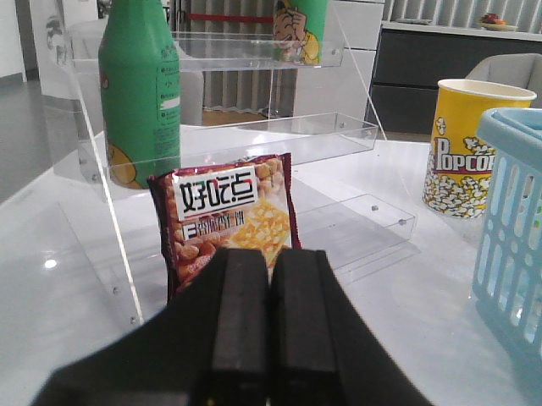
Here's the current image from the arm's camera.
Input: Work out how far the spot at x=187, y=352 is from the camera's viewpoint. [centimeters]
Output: Close to 7.0cm.
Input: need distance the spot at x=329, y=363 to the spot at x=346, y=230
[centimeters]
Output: Around 47.8cm.
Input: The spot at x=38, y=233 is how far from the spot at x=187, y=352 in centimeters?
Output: It comes to 48.6cm.
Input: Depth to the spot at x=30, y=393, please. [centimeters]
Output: Roughly 29.3cm.
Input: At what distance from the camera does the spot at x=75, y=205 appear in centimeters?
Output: The camera is 55.1cm from the spot at x=75, y=205.
